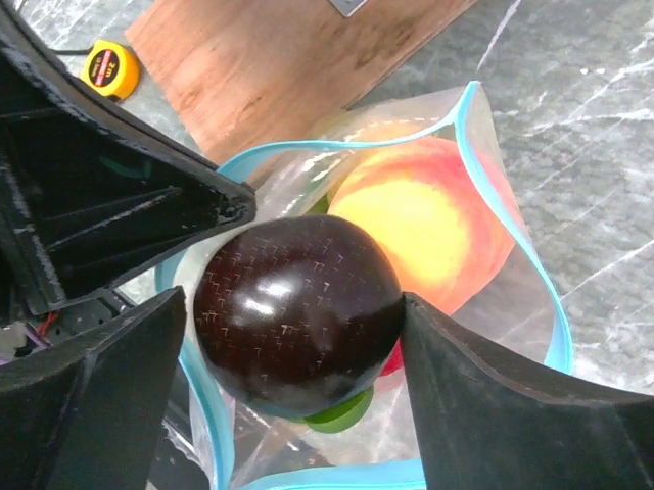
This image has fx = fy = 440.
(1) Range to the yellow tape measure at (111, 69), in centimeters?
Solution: Roughly 43.1 centimeters from the viewpoint.
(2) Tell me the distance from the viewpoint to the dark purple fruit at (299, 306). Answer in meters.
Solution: It's 0.122 meters away.
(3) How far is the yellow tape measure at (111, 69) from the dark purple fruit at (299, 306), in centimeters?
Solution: It comes to 41.9 centimeters.
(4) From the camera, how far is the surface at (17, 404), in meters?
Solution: About 0.062 meters.
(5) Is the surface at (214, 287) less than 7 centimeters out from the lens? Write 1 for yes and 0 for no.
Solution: 0
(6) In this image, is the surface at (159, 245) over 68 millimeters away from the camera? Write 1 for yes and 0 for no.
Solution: 1
